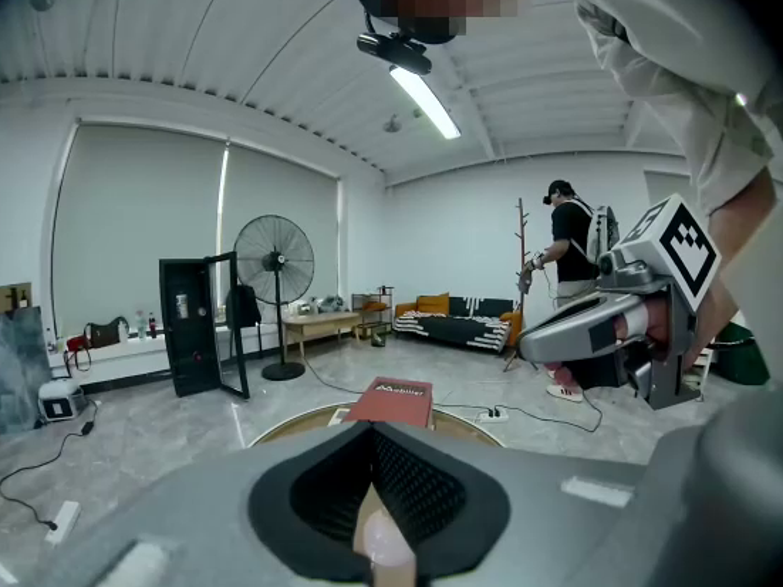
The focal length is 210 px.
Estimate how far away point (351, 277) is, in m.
3.269
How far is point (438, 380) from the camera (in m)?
1.794
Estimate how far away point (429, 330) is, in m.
2.833
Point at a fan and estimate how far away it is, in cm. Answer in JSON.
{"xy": [274, 257], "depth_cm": 170.4}
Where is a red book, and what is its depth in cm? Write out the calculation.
Pixel: (395, 402)
Opposite edges: (360, 399), (431, 404)
Size in pixels = √((431 − 360)² + (404 − 399)²) = 71 px
Actual size ≈ 17.0 cm
Depth = focal length × actual size ÷ size in pixels = 210 × 17.0 ÷ 71 = 50.3 cm
